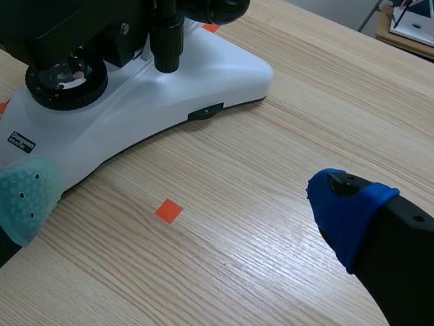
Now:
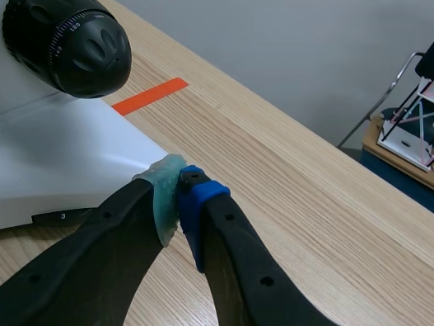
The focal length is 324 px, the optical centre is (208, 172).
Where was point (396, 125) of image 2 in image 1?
[406, 9]
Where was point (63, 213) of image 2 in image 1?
[206, 109]
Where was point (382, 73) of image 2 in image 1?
out of view
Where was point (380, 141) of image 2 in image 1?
[392, 28]
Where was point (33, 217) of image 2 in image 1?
[188, 115]
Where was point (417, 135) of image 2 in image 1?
[427, 15]
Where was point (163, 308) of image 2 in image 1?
[281, 155]
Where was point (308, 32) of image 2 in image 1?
out of view
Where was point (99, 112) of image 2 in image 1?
[208, 37]
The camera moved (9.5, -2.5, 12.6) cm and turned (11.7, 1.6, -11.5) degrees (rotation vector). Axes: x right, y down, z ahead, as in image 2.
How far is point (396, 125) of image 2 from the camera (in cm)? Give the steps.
In image 1: (406, 9)
Lens distortion: small
Without the rotation = (406, 9) rotated by (-11.7, -1.6, 11.5) degrees = (402, 124)
Parallax in x = 402 - 396 = 6 px, too small to triangulate
Depth: about 94.6 cm
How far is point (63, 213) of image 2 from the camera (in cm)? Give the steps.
In image 1: (206, 109)
Lens distortion: small
Without the rotation = (206, 109) rotated by (-11.7, -1.6, 11.5) degrees = (203, 175)
Parallax in x = 203 - 63 = 140 px
Pixels from centre = 203 - 208 = -5 px
Depth = (focal length * move right - pixels from centre * move ahead) / parallax = (324 * 9.5 - (-5) * 12.6) / 140 = (3078 - (-63)) / 140 = 3141 / 140 = 22.4 cm
